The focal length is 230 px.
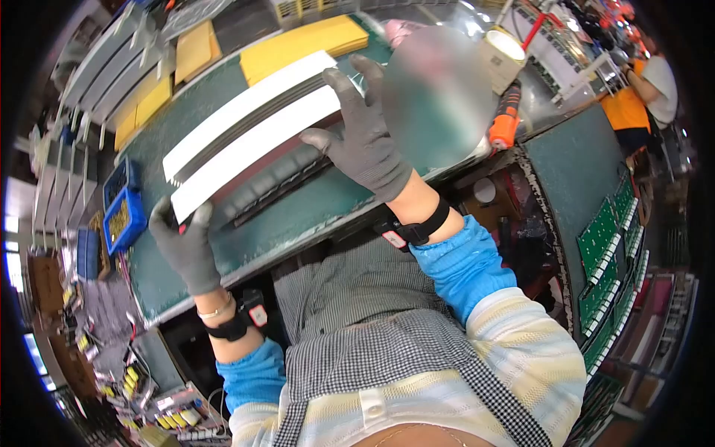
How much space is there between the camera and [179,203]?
242 millimetres

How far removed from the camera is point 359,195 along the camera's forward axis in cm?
35.7

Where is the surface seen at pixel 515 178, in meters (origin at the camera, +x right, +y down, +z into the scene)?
(0.546, -0.142, 0.636)

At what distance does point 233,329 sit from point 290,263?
228 millimetres

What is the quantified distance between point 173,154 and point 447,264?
17.05 inches

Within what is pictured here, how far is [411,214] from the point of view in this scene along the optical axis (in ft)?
0.930

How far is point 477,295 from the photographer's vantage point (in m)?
0.247

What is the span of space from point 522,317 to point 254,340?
36.6 centimetres

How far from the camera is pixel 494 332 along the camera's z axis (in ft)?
0.621

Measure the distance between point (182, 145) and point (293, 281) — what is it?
13.56 inches

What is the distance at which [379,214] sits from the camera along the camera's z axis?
14.80 inches

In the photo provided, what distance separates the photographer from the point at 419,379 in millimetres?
179

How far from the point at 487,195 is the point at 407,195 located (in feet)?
2.157

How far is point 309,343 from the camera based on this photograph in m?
0.265

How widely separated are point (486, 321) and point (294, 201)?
0.323 metres

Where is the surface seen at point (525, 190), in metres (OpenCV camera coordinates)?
(0.598, -0.106, 0.640)

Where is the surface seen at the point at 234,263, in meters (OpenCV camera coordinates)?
(-0.204, 0.072, 0.342)

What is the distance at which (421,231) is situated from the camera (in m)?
0.294
